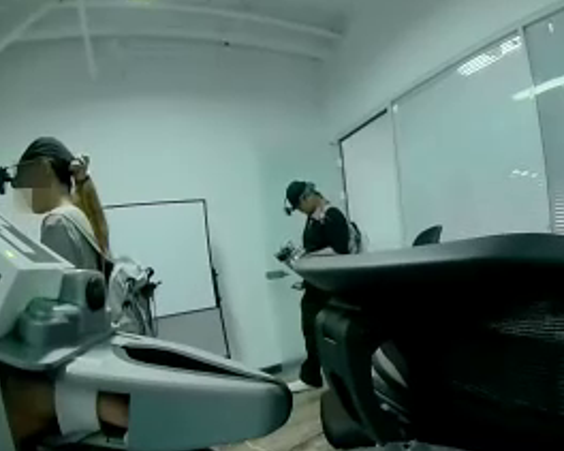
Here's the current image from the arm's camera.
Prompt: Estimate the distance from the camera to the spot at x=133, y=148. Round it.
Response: ~3.1 metres.

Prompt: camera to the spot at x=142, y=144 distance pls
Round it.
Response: ~3.1 metres.

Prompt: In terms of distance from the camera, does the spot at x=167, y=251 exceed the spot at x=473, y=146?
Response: Yep.

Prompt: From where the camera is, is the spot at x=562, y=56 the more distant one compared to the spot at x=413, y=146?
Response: Nope.

